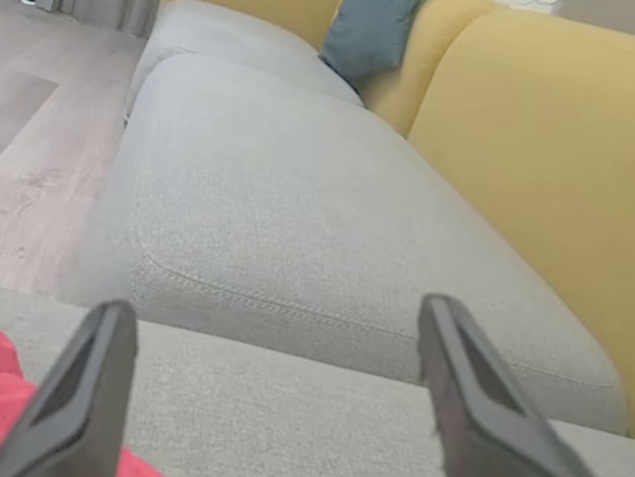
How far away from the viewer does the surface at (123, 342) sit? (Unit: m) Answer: 0.10
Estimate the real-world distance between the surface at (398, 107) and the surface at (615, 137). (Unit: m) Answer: 0.86
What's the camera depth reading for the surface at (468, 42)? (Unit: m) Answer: 1.56
